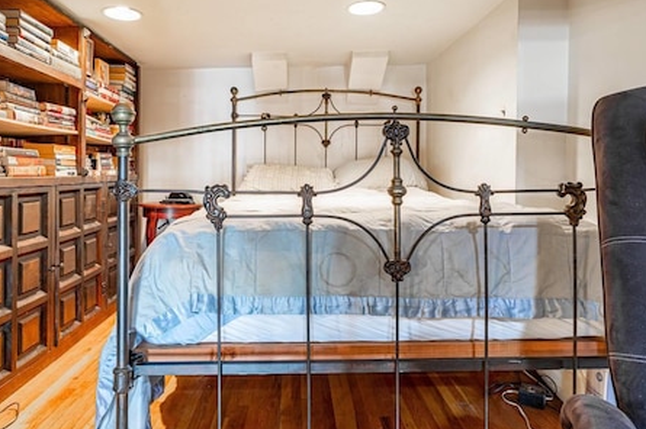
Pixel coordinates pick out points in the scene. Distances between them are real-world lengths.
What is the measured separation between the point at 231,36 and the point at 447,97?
1601 mm

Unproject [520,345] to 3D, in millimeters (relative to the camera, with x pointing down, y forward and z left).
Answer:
(378, 1288, -572)

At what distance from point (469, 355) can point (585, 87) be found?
143 centimetres

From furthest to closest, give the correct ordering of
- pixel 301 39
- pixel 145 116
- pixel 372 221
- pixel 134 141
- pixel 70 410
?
pixel 145 116 → pixel 301 39 → pixel 70 410 → pixel 372 221 → pixel 134 141

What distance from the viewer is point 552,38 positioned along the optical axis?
2066mm

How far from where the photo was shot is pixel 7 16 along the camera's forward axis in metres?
1.91

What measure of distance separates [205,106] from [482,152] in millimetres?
2299

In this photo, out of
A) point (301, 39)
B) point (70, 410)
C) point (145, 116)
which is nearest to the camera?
point (70, 410)

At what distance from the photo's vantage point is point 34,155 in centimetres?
212

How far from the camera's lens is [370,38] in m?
2.83

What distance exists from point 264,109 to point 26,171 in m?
1.92

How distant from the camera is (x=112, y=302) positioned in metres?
2.93

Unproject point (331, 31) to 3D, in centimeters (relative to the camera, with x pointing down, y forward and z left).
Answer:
(-119, 267, -5)

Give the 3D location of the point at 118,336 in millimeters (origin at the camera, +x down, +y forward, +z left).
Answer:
(324, 1126, 546)

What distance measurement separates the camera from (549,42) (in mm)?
2067

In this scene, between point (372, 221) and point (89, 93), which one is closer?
point (372, 221)

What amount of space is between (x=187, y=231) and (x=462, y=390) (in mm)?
1542

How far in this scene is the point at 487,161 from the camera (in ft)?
8.12

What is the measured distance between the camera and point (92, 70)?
8.64 feet

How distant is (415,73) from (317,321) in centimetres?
286

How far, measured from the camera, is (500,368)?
125cm

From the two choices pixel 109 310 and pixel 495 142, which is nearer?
pixel 495 142

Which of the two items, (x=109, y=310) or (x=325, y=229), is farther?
(x=109, y=310)
